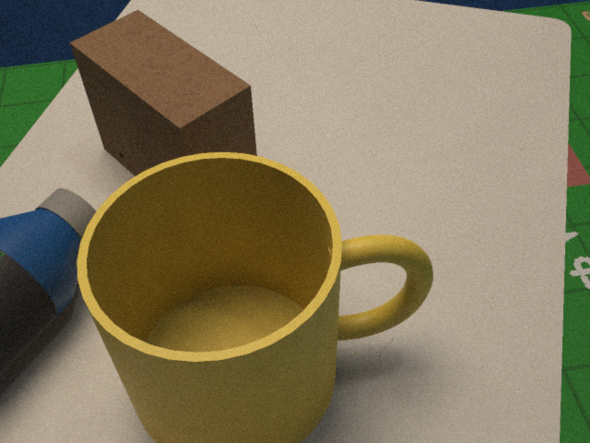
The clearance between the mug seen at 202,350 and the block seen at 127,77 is 3.3 cm.
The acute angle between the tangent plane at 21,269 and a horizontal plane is 40 degrees.
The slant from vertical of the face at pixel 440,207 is 90 degrees.
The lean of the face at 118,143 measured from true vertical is 0 degrees.
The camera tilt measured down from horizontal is 50 degrees.
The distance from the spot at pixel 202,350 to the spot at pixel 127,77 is 12.5 cm.
